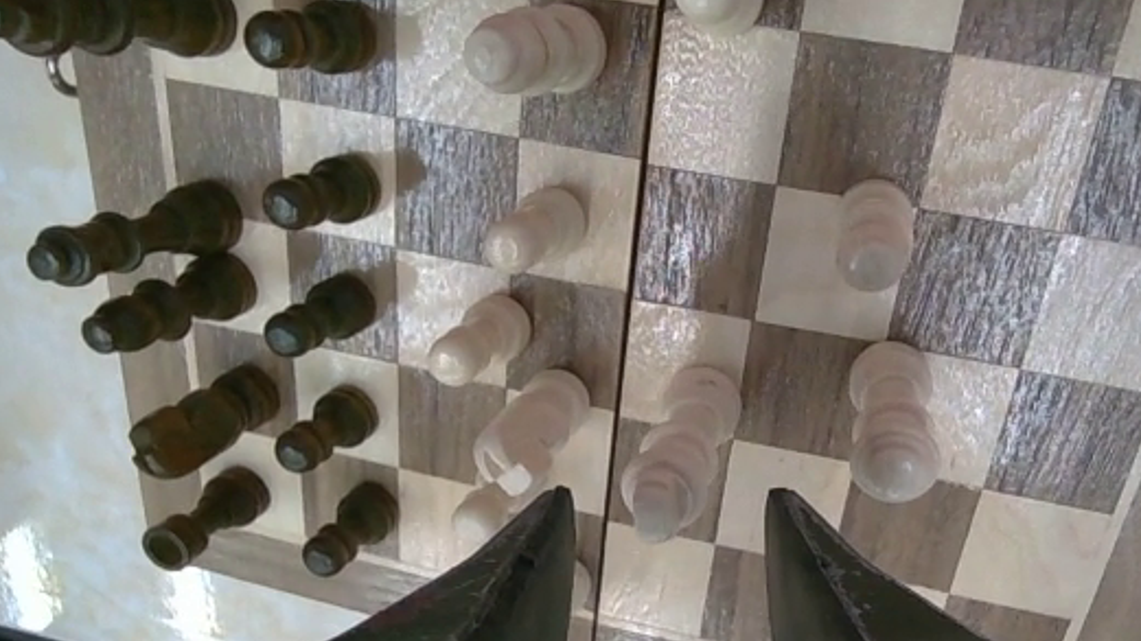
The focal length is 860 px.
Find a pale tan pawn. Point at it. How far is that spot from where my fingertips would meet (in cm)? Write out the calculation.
Where the fingertips would meet: pixel (670, 506), depth ≈ 14.9 cm
Pale tan pawn: pixel (548, 49), depth ≈ 15.2 cm
Forward = object depth - fingertip depth = 15.2 - 14.9 = 0.3 cm
Right of the fingertips ≈ -2.2 cm
Down from the fingertips ≈ -8.1 cm
Total distance = √(forward² + right² + down²) = √(0.3² + (-2.2)² + (-8.1)²) = 8.4 cm
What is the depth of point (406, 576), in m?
0.246
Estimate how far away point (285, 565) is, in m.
0.255
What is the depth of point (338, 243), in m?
0.208
